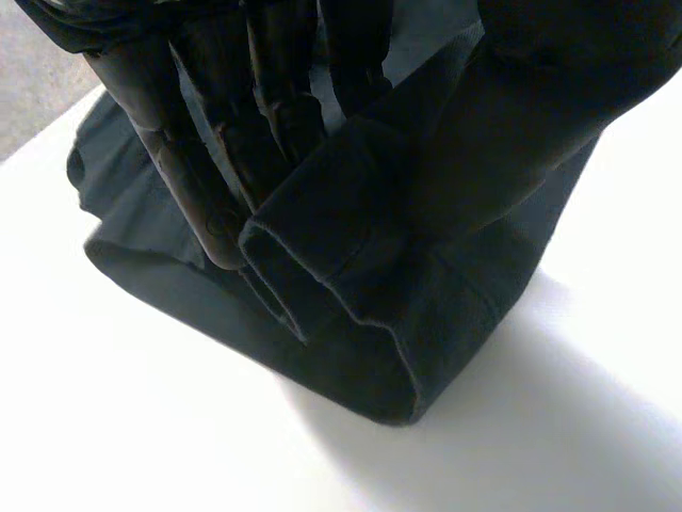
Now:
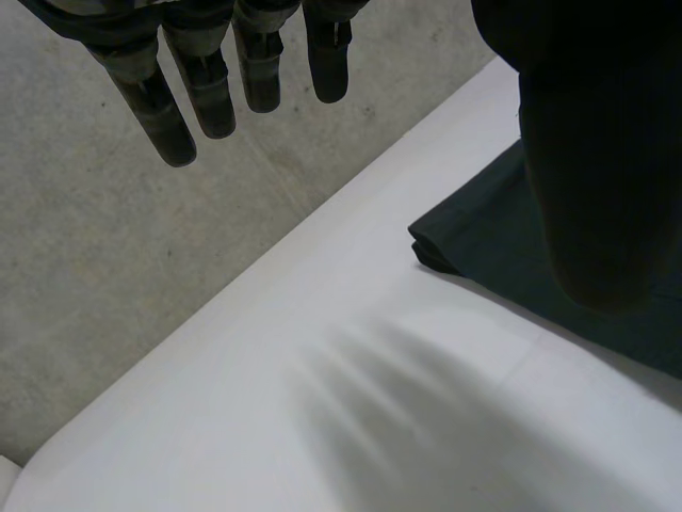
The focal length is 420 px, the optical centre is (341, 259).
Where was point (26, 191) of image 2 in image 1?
out of view
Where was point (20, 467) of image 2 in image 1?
out of view
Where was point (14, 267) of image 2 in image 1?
out of view
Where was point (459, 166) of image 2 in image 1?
out of view
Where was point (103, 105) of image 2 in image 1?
out of view
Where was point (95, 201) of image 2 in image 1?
out of view
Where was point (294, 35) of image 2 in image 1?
out of view
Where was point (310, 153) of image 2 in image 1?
out of view
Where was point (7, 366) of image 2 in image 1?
out of view
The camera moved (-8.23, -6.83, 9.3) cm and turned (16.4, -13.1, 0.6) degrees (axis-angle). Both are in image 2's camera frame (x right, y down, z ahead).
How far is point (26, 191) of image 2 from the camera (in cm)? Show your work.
Same point in image 1: out of view, so can't triangulate
Estimated depth ≈ 56.5 cm
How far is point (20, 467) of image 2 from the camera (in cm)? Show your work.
Same point in image 1: out of view, so can't triangulate
Estimated depth ≈ 59.7 cm
